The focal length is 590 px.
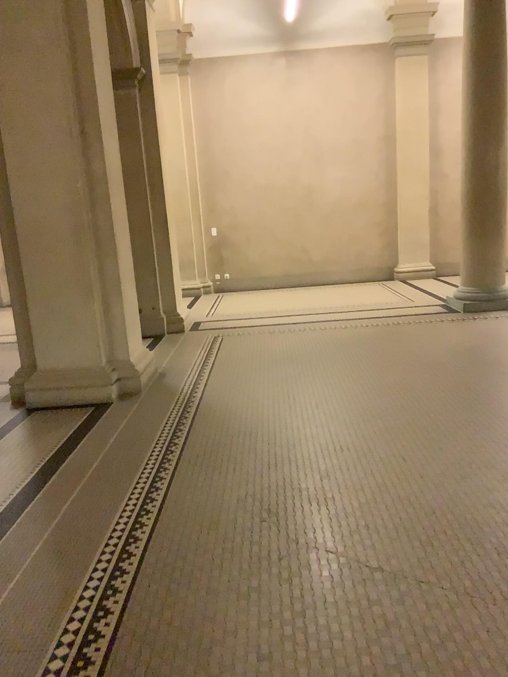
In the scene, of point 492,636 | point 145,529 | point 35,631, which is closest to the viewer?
point 492,636

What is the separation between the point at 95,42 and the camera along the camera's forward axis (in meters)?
4.51

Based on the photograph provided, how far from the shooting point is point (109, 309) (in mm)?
4878

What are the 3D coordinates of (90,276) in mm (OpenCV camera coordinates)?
(-1339, -508, 4795)

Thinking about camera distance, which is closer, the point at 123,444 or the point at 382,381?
the point at 123,444

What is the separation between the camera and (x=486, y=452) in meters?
3.22

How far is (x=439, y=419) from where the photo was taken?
376 cm

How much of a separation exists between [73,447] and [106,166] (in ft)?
7.45

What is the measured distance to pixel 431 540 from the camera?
7.96 feet

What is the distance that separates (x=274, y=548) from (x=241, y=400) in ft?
6.64

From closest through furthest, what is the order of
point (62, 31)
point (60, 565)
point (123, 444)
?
point (60, 565), point (123, 444), point (62, 31)

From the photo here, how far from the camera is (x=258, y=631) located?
198cm

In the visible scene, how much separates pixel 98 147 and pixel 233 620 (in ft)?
12.4

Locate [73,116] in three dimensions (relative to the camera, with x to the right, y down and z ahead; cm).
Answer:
(-139, -172, 453)

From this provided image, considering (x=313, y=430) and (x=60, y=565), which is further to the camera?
(x=313, y=430)

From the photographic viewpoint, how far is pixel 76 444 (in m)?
3.82

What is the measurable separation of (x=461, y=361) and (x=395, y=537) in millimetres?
2758

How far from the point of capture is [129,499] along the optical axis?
9.80 ft

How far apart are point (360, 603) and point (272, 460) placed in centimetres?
133

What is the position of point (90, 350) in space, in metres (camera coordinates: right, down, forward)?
(-1.36, 0.10, 4.86)

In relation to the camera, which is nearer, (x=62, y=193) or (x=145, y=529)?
(x=145, y=529)

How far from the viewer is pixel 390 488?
291cm

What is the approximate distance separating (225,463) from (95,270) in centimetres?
224
